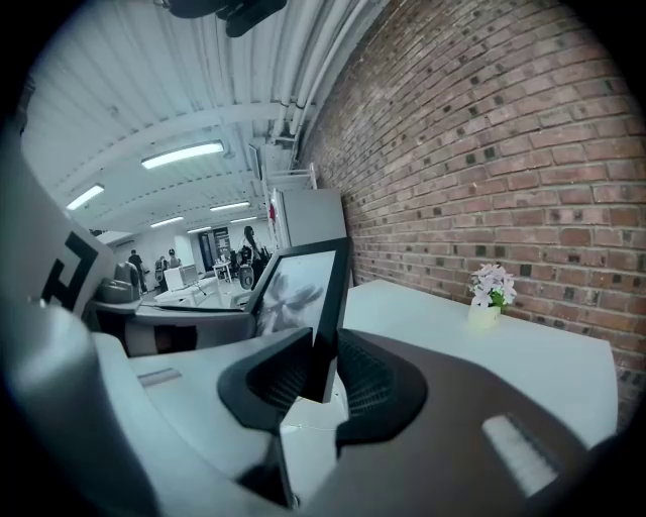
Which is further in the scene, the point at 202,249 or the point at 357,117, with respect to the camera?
the point at 202,249

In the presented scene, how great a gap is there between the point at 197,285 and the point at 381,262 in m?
2.098

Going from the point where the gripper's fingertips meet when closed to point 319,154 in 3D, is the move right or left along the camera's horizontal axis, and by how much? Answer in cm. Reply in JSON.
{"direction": "left", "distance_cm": 6.4}

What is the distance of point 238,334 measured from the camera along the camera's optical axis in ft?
0.353

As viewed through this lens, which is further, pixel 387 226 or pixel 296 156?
pixel 296 156

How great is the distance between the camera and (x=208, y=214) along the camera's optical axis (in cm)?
353.1

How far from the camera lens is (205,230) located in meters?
3.542

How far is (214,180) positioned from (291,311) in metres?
4.040

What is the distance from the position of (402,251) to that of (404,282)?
186 millimetres

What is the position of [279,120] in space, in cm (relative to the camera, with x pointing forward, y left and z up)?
(132.5, 51.2, 147.6)

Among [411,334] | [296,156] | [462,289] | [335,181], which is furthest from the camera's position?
[296,156]

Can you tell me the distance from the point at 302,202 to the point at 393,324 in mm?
992

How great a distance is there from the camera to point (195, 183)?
2616 millimetres

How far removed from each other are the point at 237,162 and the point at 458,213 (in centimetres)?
347.1

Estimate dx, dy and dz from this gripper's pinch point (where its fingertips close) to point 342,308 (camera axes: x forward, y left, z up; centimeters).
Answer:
(1.5, -2.1, 0.8)

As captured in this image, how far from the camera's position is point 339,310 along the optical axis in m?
0.119

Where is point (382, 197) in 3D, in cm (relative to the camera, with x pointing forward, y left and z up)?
(88.4, -35.1, 35.4)

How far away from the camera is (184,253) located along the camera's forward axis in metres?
3.309

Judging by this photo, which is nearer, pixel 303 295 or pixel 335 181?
pixel 303 295

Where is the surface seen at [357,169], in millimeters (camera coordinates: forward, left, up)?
(1034, -239, 633)

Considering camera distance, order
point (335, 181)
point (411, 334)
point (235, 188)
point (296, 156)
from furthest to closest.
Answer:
point (235, 188), point (296, 156), point (335, 181), point (411, 334)

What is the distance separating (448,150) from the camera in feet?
1.456

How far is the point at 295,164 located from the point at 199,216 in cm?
316.4

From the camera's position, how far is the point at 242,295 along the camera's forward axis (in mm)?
1349

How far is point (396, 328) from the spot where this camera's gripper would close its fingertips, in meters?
0.505

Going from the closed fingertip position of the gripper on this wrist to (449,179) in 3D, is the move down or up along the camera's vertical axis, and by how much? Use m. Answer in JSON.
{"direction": "up", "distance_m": 0.360}

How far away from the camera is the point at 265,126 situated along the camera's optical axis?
1.772m
